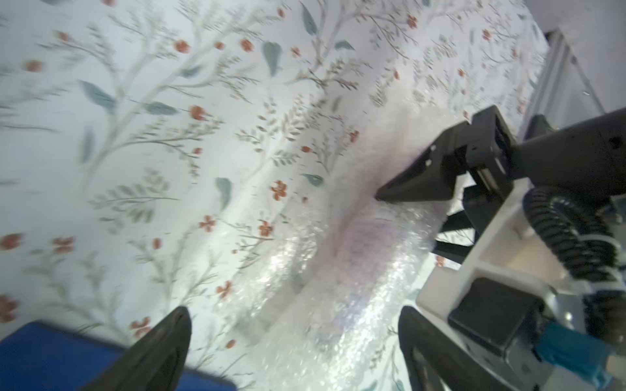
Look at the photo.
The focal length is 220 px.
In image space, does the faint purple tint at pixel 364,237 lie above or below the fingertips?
The faint purple tint at pixel 364,237 appears above the fingertips in the camera image.

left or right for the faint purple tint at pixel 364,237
Right!

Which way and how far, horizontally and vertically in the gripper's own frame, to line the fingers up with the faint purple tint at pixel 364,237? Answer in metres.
To line the gripper up with the faint purple tint at pixel 364,237 in its own frame, it should move 0.067 m to the right and 0.050 m down.

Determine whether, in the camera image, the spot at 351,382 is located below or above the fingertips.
The spot at 351,382 appears below the fingertips in the camera image.

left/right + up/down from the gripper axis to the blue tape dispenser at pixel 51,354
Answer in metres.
The sideways and vertical offset from the gripper's axis to the blue tape dispenser at pixel 51,354 is 0.158 m to the left and 0.062 m down.

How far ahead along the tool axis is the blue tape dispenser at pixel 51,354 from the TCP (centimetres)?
1.9 cm from the fingertips.

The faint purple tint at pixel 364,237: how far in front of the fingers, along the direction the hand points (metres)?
It's 0.117 m.

